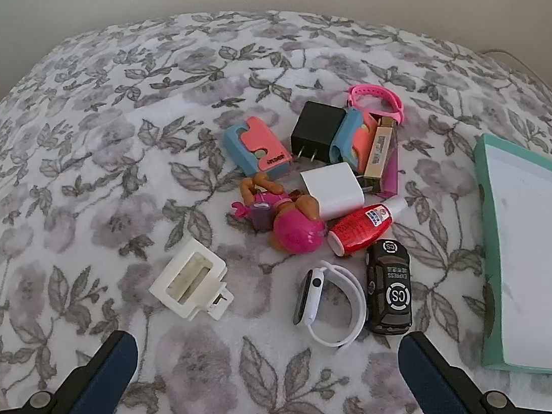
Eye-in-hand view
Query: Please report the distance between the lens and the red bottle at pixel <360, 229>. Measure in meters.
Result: 0.230 m.
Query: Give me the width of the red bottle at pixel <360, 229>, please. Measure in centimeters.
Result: 2.9 cm.
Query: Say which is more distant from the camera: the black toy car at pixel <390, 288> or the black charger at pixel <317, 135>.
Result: The black charger.
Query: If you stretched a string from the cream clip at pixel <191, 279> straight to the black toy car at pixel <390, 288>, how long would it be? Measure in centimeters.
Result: 14.0 cm.
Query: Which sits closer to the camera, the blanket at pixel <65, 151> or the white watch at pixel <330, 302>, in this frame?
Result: The white watch.
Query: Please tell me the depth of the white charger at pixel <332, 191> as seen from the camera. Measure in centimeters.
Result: 23.9 cm.
